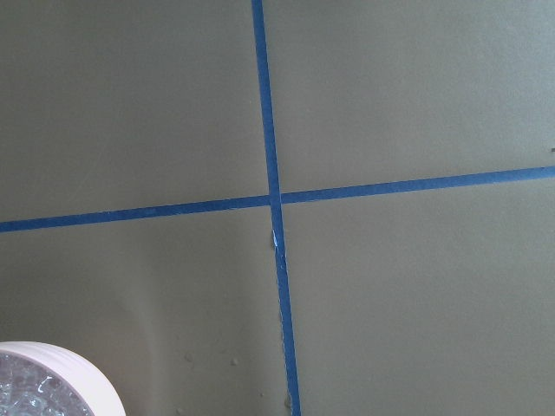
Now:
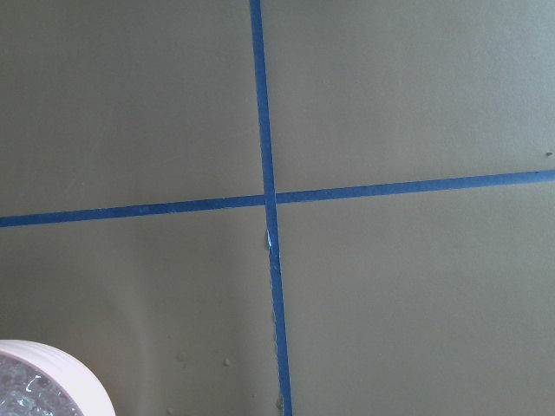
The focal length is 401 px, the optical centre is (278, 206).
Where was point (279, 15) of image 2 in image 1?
[281, 16]
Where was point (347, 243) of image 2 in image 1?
[352, 242]
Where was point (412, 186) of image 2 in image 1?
[417, 184]
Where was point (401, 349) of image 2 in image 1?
[409, 347]
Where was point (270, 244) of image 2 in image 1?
[276, 244]
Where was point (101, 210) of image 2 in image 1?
[108, 212]
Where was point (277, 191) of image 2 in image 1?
[282, 191]
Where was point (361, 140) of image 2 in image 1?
[365, 139]
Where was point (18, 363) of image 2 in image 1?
[30, 364]
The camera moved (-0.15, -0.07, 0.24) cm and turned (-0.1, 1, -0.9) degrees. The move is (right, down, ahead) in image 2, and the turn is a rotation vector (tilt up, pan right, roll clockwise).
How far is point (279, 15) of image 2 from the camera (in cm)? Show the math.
In image 1: (281, 16)
Lens distortion: small
Without the rotation = (281, 16) rotated by (0.1, -1, 0.9) degrees = (277, 15)
Disparity in x = 277 - 279 = -2 px, too small to triangulate
Depth by eye ≈ 38.1 cm
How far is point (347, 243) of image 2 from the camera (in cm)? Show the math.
In image 1: (352, 242)
Lens distortion: small
Without the rotation = (352, 242) rotated by (0.1, -1, 0.9) degrees = (344, 242)
Disparity in x = 344 - 347 = -3 px, too small to triangulate
Depth by eye ≈ 37.8 cm
